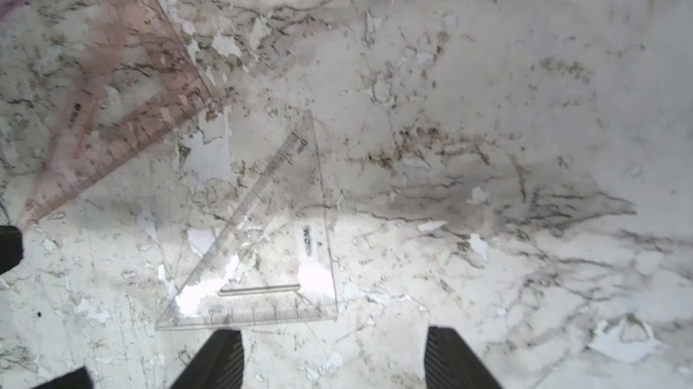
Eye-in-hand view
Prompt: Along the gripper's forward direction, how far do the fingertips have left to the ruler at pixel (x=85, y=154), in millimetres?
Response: 85

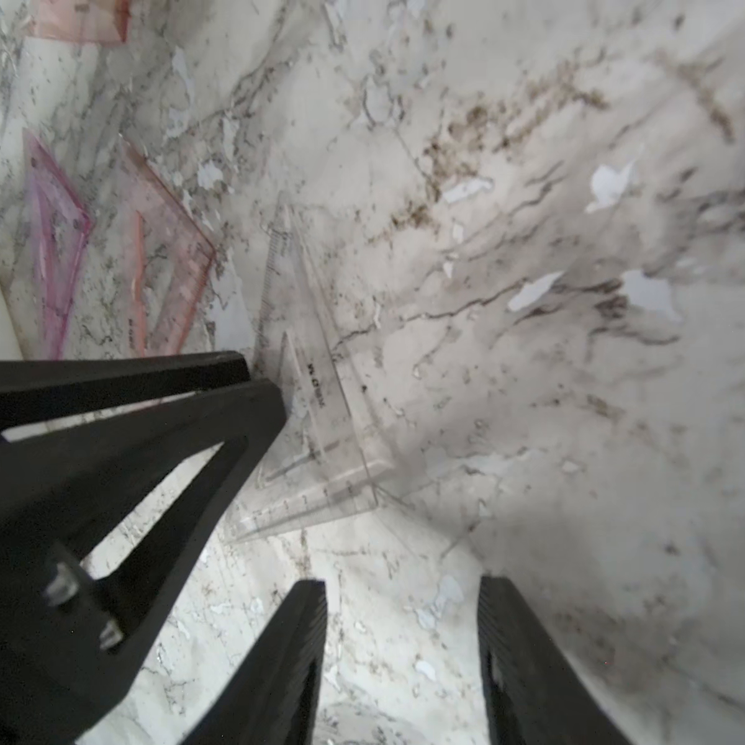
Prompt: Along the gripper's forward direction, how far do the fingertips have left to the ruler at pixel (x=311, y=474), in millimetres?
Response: 40

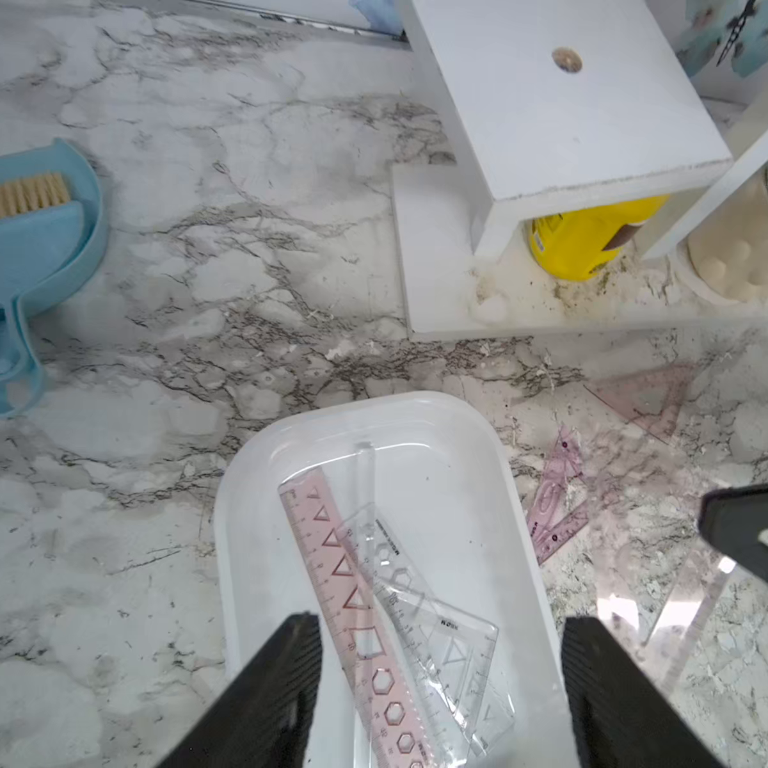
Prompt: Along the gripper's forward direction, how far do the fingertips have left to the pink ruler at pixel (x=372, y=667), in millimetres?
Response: 106

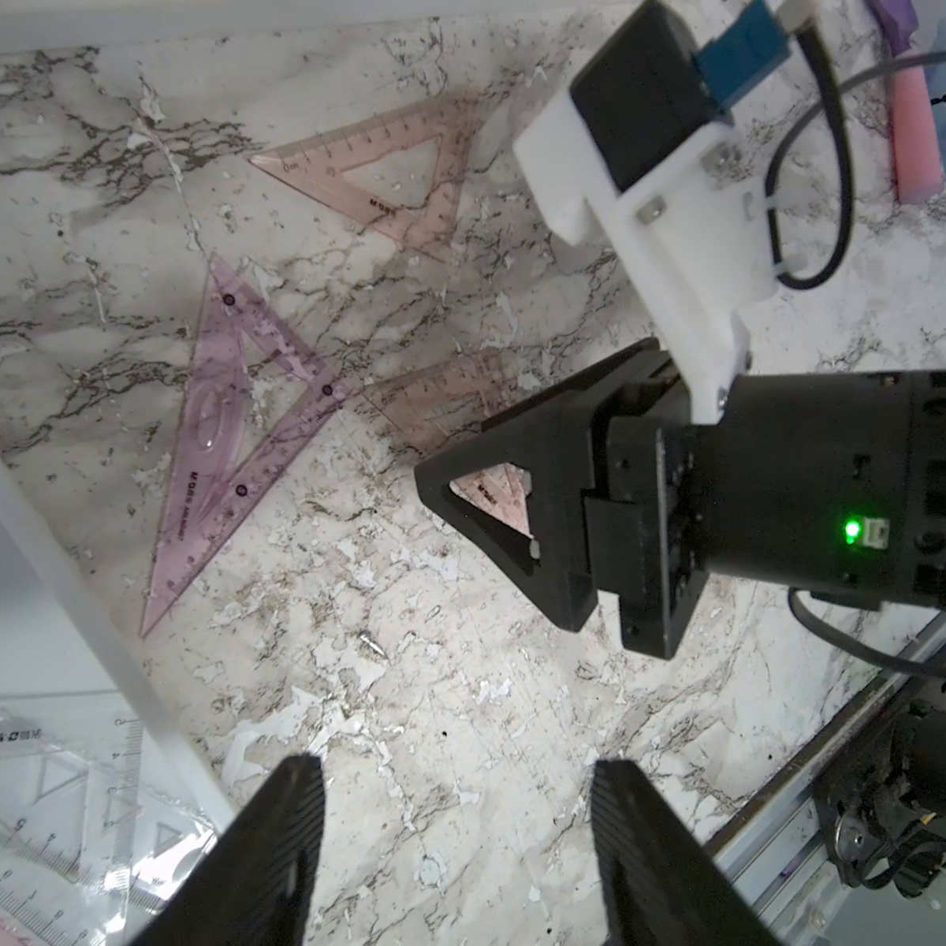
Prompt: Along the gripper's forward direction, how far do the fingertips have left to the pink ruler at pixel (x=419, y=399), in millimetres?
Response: 164

